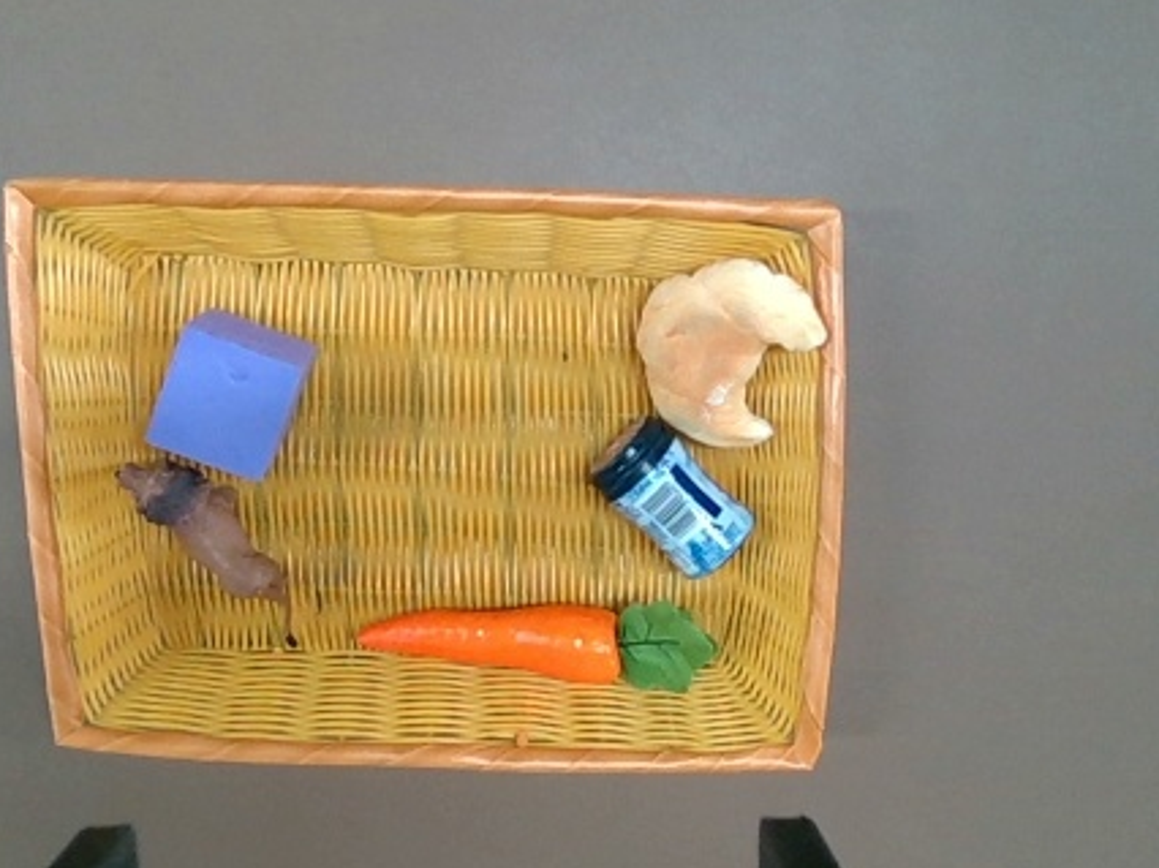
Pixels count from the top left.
Query: If the image were rotated by two quarter turns, would the purple block near (235, 374) sit on the right or left?
(1) right (2) left
Result: 1
Query: To describe the purple block near (235, 374) compared to the yellow basket near (472, 314) in real life, which word is inaccurate, bigger or smaller?
(1) smaller (2) bigger
Result: 2
Query: Moving the purple block near (235, 374) the least distance sideways to touch a side border, which border, left or right, would it touch?
(1) left (2) right
Result: 1
Query: If someone claimed the purple block near (235, 374) is larger than the yellow basket near (472, 314), would they be in error?
(1) no (2) yes
Result: 2
